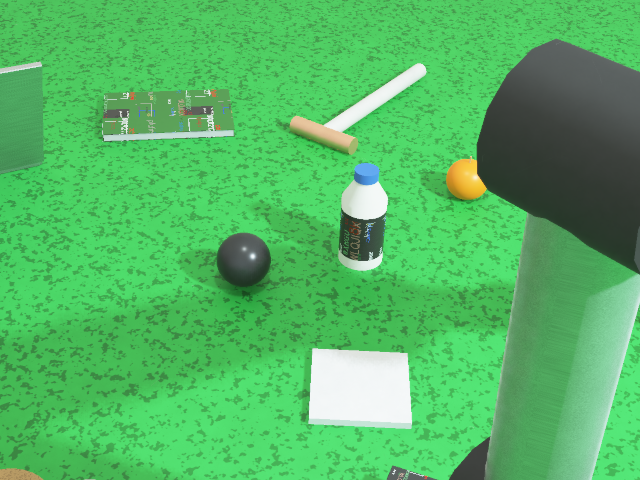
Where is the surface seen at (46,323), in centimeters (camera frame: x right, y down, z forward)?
(-31.7, 9.7, 111.1)

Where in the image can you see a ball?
(243, 259)

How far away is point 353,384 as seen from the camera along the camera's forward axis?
103.7cm

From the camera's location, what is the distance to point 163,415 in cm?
100.1

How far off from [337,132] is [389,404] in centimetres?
55.1

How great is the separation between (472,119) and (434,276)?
0.431 metres

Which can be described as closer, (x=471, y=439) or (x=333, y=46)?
(x=471, y=439)

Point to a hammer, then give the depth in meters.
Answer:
(354, 114), 1.506 meters

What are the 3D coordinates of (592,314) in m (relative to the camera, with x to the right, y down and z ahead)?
(0.159, 0.043, 0.558)

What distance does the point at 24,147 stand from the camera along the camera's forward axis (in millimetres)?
1340

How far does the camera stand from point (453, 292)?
3.894 feet

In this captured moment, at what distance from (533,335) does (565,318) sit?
1.16 inches

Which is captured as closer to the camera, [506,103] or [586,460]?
[506,103]

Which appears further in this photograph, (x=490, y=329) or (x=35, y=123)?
(x=35, y=123)

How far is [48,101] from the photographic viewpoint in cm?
154.8

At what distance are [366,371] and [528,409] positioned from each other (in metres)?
0.443

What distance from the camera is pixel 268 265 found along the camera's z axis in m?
1.160

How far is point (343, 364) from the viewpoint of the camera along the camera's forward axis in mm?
1062

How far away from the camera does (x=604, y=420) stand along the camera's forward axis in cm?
63.6
